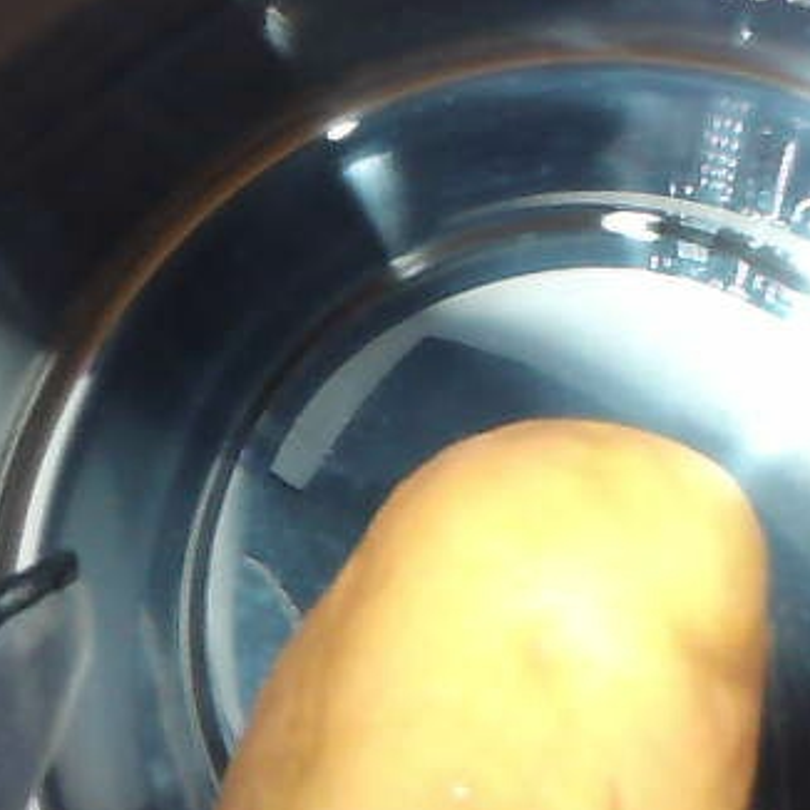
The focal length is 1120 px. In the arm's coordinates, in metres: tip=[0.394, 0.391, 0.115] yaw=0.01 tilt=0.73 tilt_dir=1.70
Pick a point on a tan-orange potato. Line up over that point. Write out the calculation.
Tan-orange potato: pixel (520, 682)
Where the gripper would land: (481, 583)
Offset right in the image ≈ 0.007 m
Offset up in the image ≈ -0.014 m
Image right, in the arm's axes = (cos(yaw), sin(yaw)) = (cos(0.01), sin(0.01)) = (1.000, 0.010)
Image up, in the arm's axes = (-sin(yaw), cos(yaw)) = (-0.010, 1.000)
Move = offset right * image right + offset up * image up = 0.007 * (1.000, 0.010) + (-0.014) * (-0.010, 1.000) = (0.007, -0.014) m
New position = tip + move = (0.394, 0.391) + (0.007, -0.014) = (0.401, 0.377) m
Length of the move = sqrt(0.007^2 + (-0.014)^2) = 0.016 m
Lined up already (within 0.02 m)? 0.016 < 0.02, so yes
